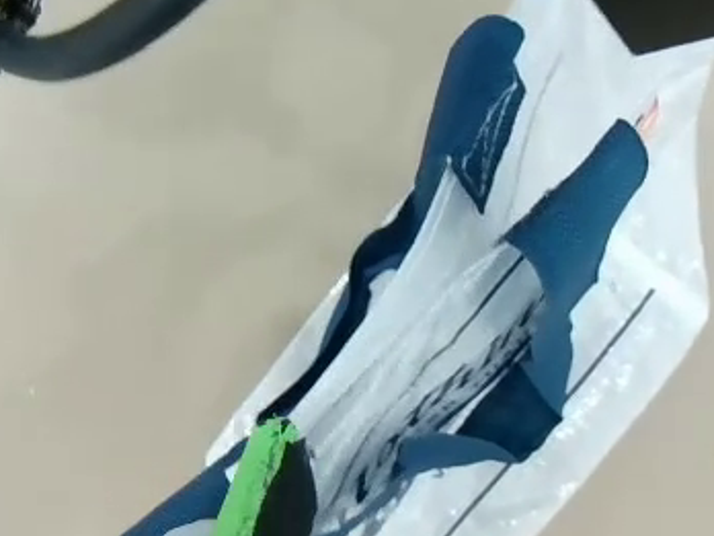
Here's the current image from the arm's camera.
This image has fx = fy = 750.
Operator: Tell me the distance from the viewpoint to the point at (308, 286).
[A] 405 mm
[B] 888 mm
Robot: [A]
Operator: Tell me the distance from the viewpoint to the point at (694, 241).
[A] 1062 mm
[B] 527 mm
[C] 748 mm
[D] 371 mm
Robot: [D]
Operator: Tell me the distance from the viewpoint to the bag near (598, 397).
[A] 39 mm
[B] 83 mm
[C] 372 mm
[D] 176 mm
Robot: [C]
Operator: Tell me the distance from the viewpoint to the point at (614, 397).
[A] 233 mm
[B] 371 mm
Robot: [B]
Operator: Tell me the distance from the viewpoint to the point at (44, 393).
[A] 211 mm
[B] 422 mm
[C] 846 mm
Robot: [B]
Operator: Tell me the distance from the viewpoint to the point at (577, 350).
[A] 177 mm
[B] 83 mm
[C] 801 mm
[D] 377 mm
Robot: [D]
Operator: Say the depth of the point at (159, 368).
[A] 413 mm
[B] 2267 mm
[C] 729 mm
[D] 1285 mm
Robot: [A]
